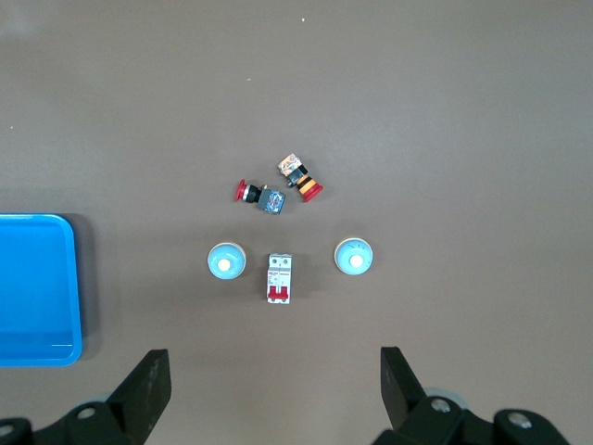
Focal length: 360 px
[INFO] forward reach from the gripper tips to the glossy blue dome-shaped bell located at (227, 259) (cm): 41.5
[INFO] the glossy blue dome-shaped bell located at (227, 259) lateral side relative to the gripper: left
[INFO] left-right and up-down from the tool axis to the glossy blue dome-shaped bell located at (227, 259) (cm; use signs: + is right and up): [-10.0, -4.5]
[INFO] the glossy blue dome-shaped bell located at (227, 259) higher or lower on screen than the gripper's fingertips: higher
